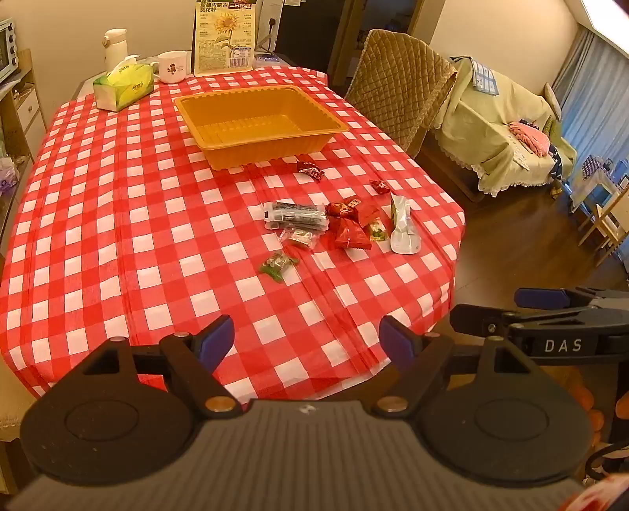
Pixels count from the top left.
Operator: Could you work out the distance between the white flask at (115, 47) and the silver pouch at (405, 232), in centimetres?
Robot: ~84.8 cm.
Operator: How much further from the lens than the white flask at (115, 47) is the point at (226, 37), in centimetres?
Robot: ~17.0 cm.
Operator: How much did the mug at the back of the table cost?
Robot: Can't tell from the photo.
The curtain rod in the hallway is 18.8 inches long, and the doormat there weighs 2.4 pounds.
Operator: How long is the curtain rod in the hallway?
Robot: 18.8 inches.
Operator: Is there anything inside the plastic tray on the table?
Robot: No, the tray is empty.
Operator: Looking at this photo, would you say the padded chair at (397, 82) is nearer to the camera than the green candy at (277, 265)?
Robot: No.
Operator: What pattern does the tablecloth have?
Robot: Red and white checks.
